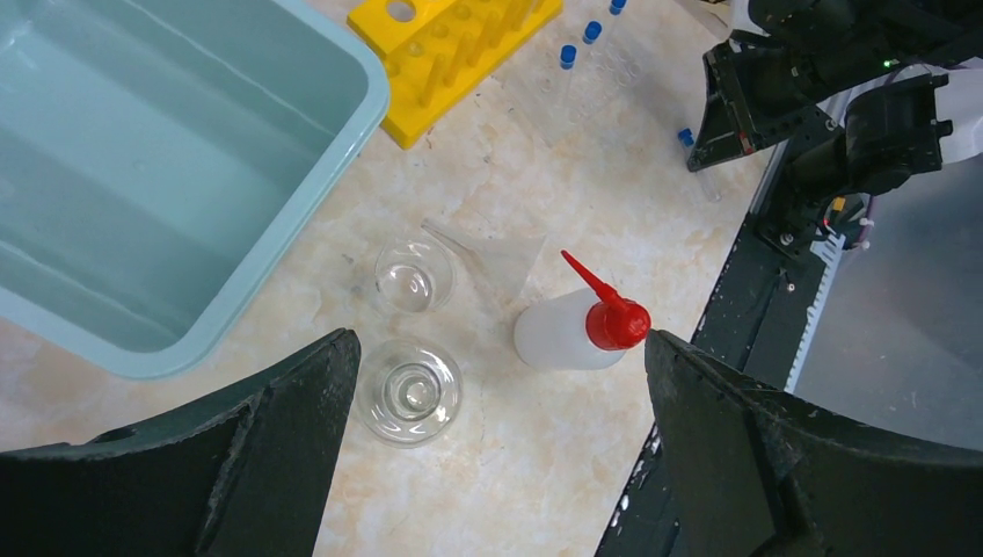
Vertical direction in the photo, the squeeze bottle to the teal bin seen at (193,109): up.
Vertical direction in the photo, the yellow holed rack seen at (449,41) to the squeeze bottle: down.
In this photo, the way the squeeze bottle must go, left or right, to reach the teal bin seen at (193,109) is left.
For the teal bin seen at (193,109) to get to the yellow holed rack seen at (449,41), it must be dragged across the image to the right.
